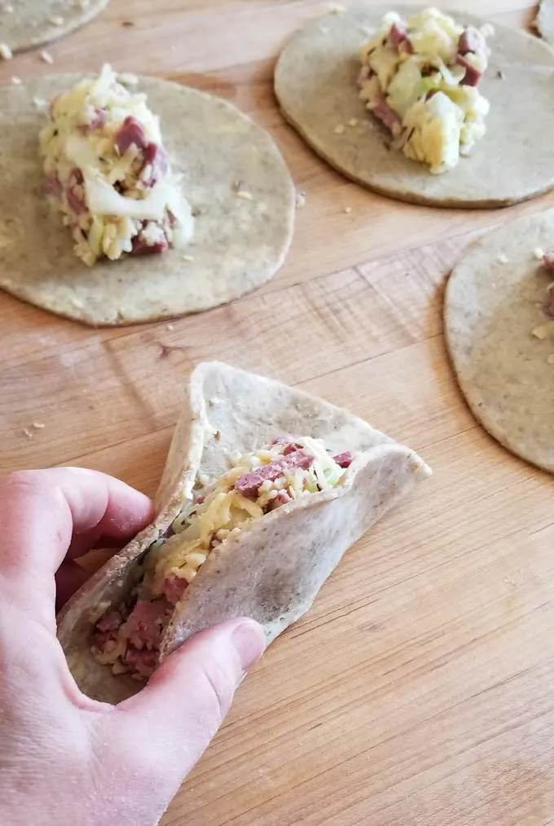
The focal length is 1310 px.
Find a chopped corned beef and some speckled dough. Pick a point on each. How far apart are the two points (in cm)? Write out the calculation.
Chopped corned beef: at (271, 472), depth ≈ 42.5 cm
Speckled dough: at (272, 540), depth ≈ 41.0 cm
Offset in the image plane ≈ 2.1 cm
Depth offset = 42.5 - 41.0 = 1.5 cm
Total distance = √(offset in the image plane² + depth offset²) = √(2.1² + 1.5²) = 2.6 cm
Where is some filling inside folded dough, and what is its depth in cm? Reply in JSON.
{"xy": [205, 533], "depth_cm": 41.7}
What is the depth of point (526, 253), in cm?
56.5
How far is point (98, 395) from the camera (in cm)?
49.9
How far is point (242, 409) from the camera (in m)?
0.477
